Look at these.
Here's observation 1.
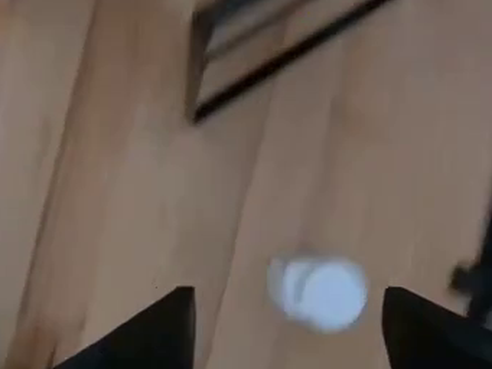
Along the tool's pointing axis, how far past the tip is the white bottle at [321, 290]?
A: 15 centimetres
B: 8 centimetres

A

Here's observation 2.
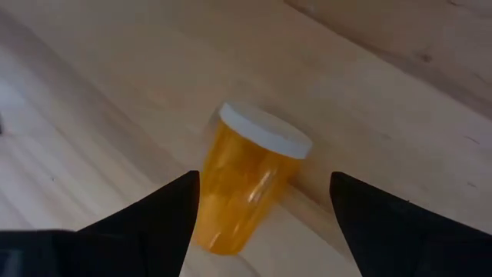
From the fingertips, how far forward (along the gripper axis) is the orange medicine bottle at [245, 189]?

1 centimetre

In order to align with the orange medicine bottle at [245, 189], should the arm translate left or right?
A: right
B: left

B

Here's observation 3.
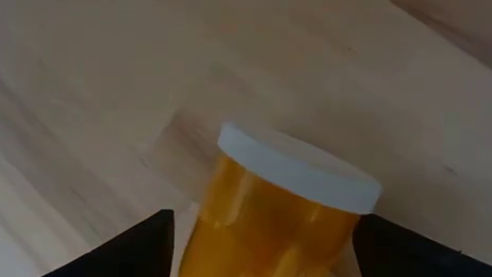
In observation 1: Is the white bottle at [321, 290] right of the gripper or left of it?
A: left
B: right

B

